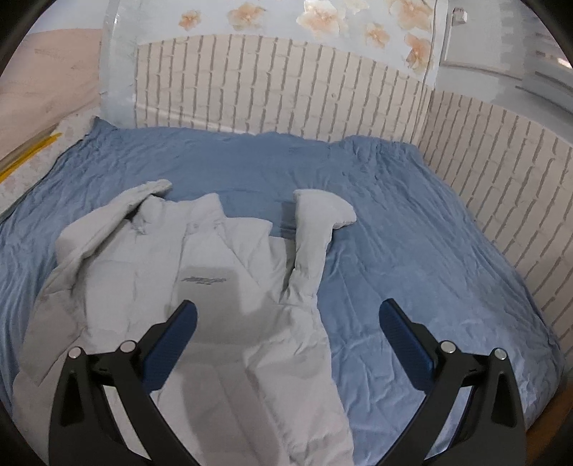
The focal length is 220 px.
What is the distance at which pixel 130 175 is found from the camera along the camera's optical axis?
618 mm

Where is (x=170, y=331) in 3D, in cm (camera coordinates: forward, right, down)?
(7.7, -4.9, 3.9)

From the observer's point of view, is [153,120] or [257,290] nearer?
[257,290]

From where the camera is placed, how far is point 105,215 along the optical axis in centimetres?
34.4

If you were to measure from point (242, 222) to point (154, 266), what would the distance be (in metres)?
0.206

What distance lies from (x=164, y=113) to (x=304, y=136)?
32.74 inches

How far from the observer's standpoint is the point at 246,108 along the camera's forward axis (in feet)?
3.365

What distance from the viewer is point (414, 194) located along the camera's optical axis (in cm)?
80.1

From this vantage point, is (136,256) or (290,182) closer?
(136,256)

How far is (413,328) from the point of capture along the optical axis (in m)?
0.075

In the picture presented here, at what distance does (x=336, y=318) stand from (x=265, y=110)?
42.89 inches

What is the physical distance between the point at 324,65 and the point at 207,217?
1.027 meters

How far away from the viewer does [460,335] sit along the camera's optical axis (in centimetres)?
35.6

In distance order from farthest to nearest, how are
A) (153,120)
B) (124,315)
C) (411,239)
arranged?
(153,120)
(411,239)
(124,315)

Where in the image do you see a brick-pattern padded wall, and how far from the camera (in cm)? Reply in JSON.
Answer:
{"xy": [287, 93], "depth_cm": 98.8}

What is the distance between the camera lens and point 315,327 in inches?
12.70

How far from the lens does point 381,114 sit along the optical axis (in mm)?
1069

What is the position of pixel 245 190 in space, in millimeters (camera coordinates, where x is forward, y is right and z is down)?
(644, -128, -141)
